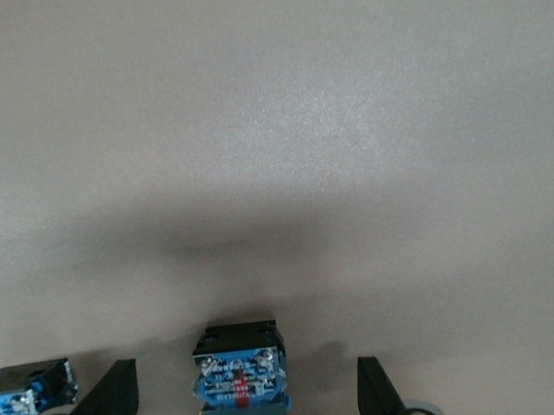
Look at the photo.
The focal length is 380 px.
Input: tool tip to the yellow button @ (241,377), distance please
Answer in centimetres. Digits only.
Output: 1.4
